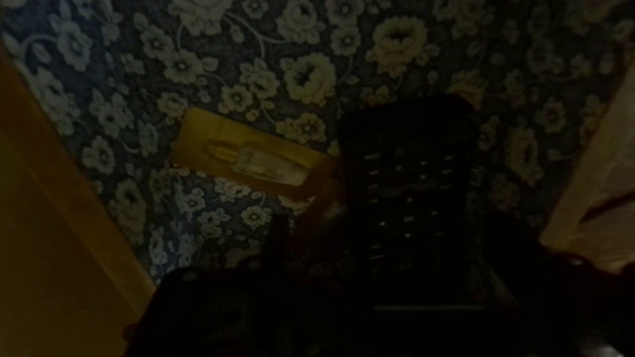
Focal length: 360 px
Length of the yellow card @ x=198, y=141?
6.9 centimeters.
How far away from the viewer does the remote control @ x=409, y=191 sit?
15.9 centimeters.
What depth does the camera see the yellow card @ x=198, y=141 at?
15.4 centimeters.
How far is the yellow card @ x=198, y=141 located from the remote control @ x=409, y=191?
9.3 centimeters.
